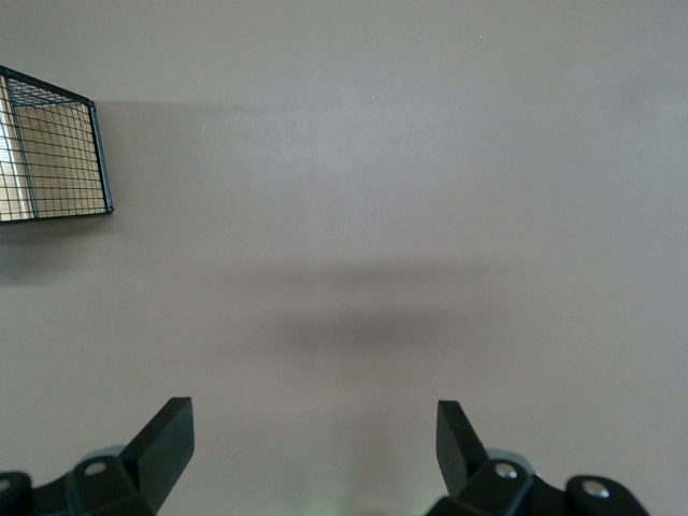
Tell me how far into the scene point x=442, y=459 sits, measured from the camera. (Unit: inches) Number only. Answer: 5
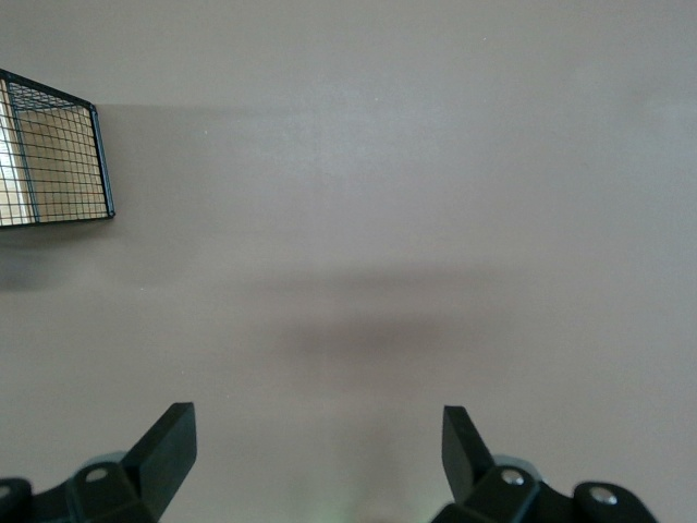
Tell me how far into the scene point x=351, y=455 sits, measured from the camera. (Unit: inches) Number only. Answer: 26
